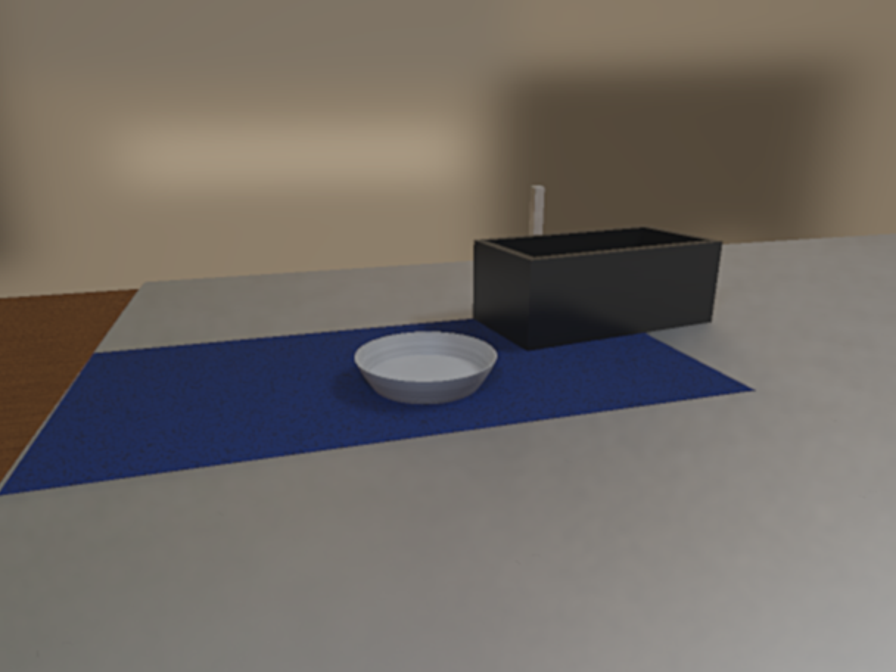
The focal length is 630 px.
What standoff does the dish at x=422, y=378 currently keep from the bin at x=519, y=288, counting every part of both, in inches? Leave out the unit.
2
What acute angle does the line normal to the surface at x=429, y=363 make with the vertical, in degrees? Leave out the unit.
0
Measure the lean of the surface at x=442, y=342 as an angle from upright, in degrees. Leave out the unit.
27
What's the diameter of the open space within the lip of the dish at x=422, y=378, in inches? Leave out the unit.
4
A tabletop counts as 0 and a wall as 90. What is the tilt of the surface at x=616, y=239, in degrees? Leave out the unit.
90
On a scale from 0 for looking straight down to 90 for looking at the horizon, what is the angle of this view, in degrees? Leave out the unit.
71
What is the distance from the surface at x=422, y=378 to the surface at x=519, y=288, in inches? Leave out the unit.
5
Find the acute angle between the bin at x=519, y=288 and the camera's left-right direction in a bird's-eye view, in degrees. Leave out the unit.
24
